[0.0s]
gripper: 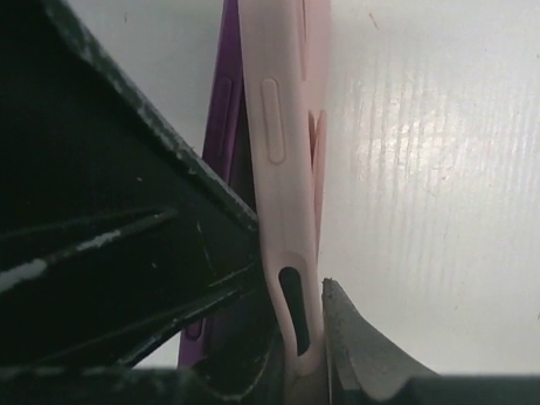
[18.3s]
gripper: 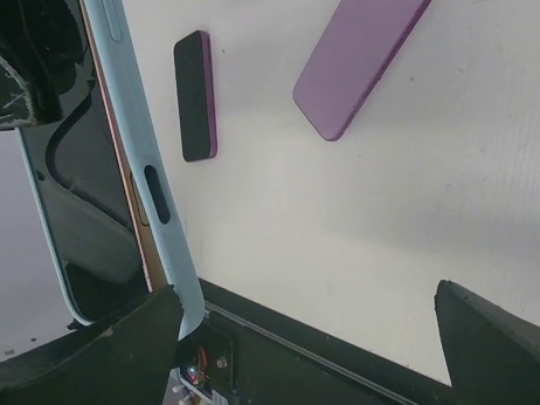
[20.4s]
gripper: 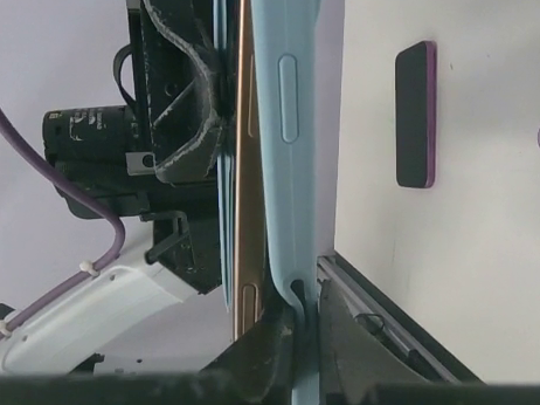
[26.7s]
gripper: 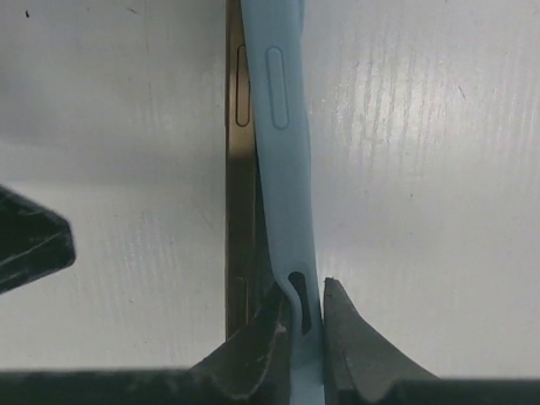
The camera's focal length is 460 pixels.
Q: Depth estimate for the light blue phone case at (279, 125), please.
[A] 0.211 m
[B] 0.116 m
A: B
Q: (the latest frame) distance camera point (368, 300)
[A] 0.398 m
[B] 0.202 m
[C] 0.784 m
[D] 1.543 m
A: B
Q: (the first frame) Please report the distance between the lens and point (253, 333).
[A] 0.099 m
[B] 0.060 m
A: A
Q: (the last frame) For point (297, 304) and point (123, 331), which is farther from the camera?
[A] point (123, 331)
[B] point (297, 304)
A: A
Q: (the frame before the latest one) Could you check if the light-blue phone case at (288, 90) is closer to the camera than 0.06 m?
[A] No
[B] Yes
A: A
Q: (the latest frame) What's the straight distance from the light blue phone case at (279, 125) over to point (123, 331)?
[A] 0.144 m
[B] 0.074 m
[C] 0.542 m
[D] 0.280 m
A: A
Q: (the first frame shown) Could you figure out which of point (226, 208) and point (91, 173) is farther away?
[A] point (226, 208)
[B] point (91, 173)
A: A
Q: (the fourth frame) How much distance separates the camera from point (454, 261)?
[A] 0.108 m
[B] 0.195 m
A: B
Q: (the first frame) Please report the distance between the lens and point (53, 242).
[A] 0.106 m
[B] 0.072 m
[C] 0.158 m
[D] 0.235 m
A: B
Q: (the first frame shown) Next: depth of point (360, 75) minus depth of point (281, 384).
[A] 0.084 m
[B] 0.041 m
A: A
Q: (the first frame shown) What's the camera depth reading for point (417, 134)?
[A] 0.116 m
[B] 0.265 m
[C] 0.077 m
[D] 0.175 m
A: D
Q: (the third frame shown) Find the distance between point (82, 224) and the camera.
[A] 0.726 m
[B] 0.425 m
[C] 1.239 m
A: A
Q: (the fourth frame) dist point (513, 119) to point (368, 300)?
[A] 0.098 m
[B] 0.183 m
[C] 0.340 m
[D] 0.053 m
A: A
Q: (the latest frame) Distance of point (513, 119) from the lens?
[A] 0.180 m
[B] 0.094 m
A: A
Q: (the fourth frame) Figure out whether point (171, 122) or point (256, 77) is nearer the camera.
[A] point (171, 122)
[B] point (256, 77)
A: B
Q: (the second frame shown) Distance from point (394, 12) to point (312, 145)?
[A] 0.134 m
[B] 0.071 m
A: A
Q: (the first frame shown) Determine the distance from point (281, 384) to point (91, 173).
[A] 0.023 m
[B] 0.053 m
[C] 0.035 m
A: B
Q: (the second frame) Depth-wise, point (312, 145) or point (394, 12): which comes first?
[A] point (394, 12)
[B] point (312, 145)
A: A
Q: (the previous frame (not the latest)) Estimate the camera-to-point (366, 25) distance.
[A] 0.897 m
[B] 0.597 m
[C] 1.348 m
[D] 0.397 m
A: B
